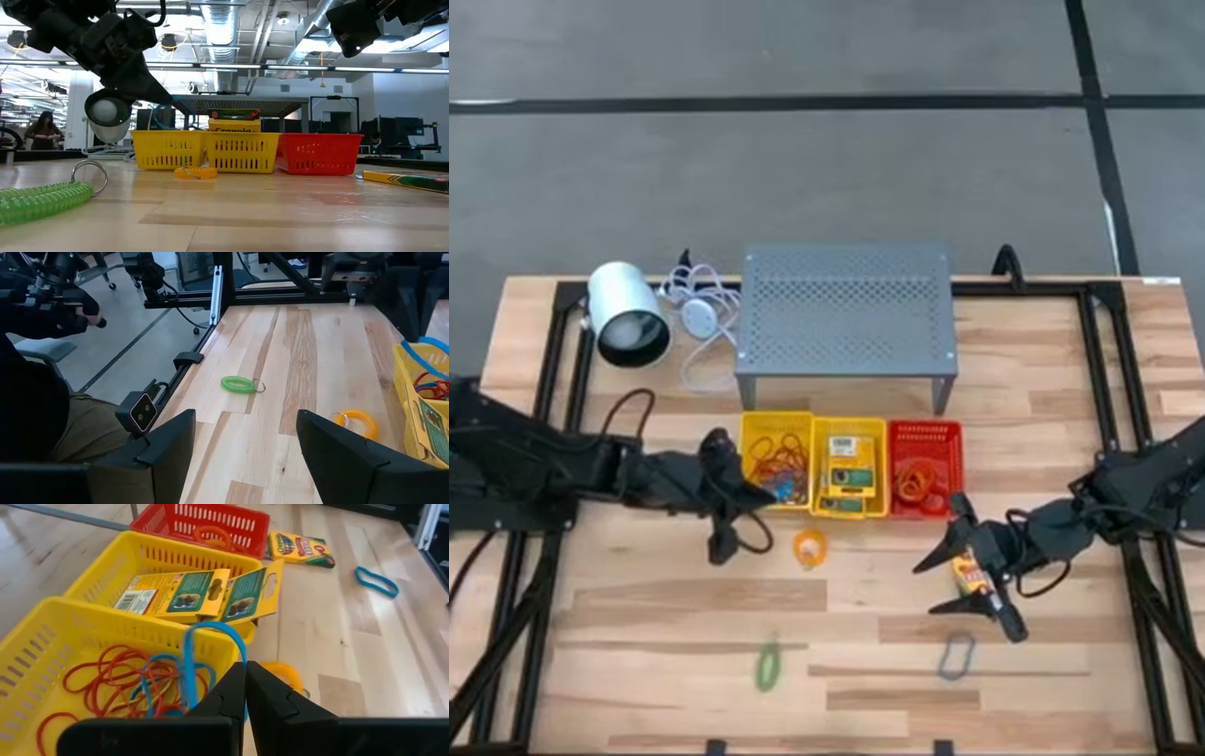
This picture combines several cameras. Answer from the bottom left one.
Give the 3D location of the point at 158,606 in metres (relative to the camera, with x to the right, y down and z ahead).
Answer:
(-0.065, -0.025, 0.217)

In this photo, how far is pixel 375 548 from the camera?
0.417m

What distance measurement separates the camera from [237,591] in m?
0.205

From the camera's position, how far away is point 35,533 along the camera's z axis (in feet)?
1.008

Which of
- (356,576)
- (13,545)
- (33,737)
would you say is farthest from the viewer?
(356,576)

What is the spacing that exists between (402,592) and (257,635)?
26.0 cm

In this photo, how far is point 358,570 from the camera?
36.2 centimetres

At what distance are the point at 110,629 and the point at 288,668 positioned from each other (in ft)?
0.541

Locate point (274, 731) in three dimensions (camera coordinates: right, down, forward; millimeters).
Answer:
(14, 28, 64)

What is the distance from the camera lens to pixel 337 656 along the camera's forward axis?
0.251 metres

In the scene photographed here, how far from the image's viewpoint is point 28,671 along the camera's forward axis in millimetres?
160

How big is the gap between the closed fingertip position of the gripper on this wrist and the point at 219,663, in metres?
0.075

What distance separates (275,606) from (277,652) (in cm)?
9.4

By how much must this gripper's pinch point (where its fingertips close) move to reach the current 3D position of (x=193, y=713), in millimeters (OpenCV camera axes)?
(-18, 2, -51)

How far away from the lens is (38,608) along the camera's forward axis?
161 millimetres

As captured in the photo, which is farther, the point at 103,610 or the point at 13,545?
the point at 13,545

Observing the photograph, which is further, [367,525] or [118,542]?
[367,525]

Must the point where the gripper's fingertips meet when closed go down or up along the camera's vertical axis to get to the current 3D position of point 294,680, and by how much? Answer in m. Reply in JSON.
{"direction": "down", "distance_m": 0.027}

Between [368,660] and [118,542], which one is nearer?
[118,542]

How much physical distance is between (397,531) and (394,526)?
0.070 feet

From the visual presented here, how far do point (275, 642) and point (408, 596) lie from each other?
247mm

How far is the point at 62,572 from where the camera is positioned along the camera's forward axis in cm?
27.0

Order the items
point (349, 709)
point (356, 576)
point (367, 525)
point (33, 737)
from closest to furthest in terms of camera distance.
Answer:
point (33, 737) < point (349, 709) < point (356, 576) < point (367, 525)

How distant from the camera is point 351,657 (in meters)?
0.253

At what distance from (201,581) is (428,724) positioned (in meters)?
0.213

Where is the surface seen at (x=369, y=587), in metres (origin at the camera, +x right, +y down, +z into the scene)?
(0.216, -0.067, 0.339)

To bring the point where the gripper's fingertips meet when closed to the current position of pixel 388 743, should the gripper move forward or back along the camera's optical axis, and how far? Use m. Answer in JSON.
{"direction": "back", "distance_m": 0.074}
